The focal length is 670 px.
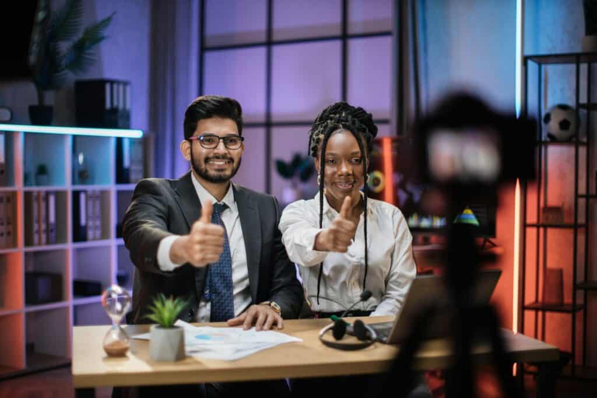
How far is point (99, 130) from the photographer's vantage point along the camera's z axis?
4.29 metres

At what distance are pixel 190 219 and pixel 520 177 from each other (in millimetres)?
1715

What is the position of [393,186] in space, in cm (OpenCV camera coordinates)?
(57, -8, 401)

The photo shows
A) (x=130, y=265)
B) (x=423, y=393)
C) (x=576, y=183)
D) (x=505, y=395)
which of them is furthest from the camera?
(x=130, y=265)

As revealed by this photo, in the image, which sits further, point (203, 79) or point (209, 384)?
point (203, 79)

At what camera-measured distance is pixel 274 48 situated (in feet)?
19.6

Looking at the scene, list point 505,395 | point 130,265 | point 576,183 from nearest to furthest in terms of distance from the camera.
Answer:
point 505,395
point 576,183
point 130,265

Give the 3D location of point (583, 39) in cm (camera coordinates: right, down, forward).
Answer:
(159, -89, 373)

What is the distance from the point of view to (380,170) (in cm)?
407

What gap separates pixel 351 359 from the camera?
5.10ft

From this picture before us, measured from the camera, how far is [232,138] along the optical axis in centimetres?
223

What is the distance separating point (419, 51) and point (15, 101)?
9.03 ft

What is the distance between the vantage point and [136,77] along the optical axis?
18.7ft

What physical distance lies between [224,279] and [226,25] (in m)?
4.44

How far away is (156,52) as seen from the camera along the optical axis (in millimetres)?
5781

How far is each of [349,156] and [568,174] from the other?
2.37 m

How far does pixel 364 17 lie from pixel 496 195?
523cm

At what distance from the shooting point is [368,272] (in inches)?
85.7

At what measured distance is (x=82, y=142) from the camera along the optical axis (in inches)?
178

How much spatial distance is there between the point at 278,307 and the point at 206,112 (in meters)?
0.68

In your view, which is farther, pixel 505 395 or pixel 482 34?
pixel 482 34

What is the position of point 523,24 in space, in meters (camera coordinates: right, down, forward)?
(1.24, -0.96, 3.69)

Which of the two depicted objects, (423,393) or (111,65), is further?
(111,65)
